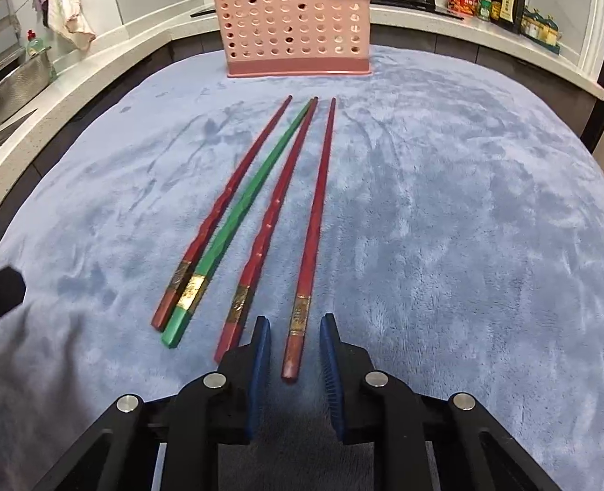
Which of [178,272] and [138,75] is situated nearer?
[178,272]

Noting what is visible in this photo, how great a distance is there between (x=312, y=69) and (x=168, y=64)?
1.795 ft

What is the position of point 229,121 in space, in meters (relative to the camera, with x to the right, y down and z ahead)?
(-0.067, -0.116, 0.248)

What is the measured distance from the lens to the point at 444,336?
12.1cm

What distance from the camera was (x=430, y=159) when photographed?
0.194 m

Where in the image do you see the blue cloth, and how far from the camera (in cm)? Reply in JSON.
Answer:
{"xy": [457, 220], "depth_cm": 16.1}

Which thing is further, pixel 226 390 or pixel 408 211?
pixel 408 211

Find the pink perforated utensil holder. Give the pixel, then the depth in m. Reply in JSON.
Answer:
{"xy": [294, 29], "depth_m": 0.269}

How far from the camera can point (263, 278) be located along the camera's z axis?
0.485 feet

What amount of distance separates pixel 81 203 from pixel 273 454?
24.4 centimetres

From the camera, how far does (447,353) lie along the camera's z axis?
11.6cm

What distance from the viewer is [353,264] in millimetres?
148

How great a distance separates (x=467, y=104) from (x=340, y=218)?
0.740 feet

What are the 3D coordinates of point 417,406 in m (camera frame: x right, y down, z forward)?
(0.031, 0.042, 0.064)

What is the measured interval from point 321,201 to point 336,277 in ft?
0.170

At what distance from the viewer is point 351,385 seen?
0.077m

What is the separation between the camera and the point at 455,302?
130mm

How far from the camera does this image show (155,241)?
0.167 meters

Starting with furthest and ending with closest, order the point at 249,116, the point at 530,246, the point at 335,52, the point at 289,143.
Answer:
the point at 335,52 > the point at 249,116 > the point at 289,143 > the point at 530,246
